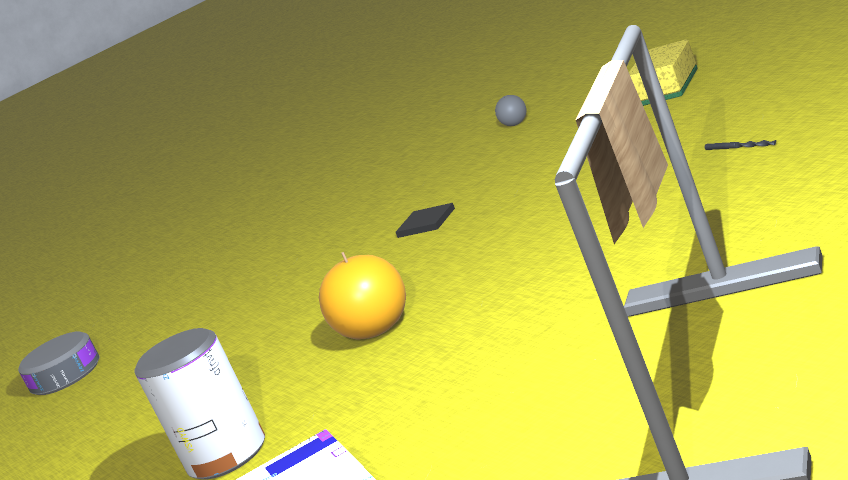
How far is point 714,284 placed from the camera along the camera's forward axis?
1108mm

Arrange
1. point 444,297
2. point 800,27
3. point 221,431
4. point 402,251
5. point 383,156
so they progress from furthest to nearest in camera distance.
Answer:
point 383,156 > point 800,27 > point 402,251 > point 444,297 > point 221,431

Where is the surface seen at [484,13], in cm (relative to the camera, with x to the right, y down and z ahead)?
(10.8, -40.5, 248.3)

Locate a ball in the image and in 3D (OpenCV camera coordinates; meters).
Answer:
(510, 110), at (0.109, -0.163, 1.746)

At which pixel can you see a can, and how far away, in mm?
(200, 403), 1143 mm

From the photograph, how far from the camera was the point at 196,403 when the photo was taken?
1.141m

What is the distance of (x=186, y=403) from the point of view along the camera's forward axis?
114.0 centimetres

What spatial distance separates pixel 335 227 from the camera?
5.494 feet

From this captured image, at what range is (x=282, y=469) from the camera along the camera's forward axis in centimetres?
98.7

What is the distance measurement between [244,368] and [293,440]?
0.210 m

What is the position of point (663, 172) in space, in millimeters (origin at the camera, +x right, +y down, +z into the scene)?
(169, -48, 978)

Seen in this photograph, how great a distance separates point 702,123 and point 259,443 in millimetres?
623

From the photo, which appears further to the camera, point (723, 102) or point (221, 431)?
point (723, 102)

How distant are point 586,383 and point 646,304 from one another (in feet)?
0.340

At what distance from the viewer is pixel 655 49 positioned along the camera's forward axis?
1687mm

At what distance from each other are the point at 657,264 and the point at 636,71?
0.475 metres

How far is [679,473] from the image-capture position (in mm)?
867

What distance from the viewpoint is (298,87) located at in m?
2.529

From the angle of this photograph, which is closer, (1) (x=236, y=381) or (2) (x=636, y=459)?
(2) (x=636, y=459)
